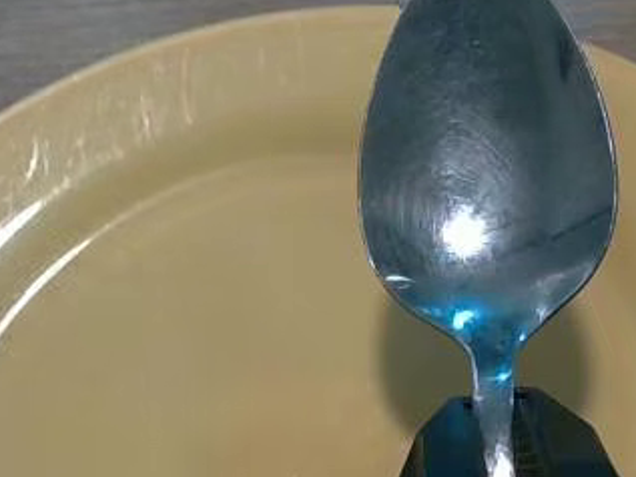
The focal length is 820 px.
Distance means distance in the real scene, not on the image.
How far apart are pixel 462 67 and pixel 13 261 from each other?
0.346ft

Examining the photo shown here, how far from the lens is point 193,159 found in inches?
7.29

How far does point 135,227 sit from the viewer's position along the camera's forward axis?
182mm

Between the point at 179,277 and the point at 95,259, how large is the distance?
20 mm

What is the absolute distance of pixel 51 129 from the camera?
0.184m

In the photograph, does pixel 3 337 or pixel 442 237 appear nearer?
pixel 442 237

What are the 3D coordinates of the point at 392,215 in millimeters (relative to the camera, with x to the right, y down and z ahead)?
(11, -3, 120)

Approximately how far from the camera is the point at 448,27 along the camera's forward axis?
0.393 ft

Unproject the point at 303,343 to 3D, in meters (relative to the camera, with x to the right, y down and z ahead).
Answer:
(-0.002, 0.020, 0.155)

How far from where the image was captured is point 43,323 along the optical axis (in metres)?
0.168

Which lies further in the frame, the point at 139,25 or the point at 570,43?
the point at 139,25

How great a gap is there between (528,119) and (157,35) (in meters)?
0.142

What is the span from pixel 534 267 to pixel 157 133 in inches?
3.86

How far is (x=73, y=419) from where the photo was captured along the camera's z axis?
0.504ft

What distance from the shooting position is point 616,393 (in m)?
0.135

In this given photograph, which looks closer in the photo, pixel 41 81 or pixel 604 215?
pixel 604 215

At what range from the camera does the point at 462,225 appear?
12.1cm

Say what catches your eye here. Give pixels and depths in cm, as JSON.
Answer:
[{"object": "metal spoon", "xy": [492, 157], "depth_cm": 12.1}]
